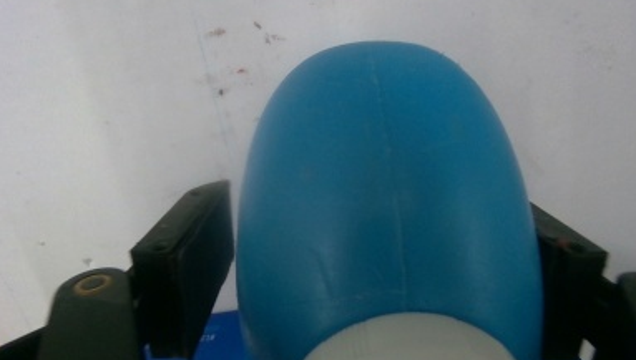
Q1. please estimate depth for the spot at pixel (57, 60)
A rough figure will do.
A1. About 0.20 metres

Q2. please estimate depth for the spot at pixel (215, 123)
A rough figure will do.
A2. About 0.21 metres

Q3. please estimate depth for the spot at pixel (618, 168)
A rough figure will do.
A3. About 0.21 metres

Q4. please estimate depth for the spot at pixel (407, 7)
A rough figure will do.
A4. About 0.19 metres

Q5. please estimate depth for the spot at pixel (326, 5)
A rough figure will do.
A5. About 0.19 metres

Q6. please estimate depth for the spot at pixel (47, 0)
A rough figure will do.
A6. About 0.19 metres

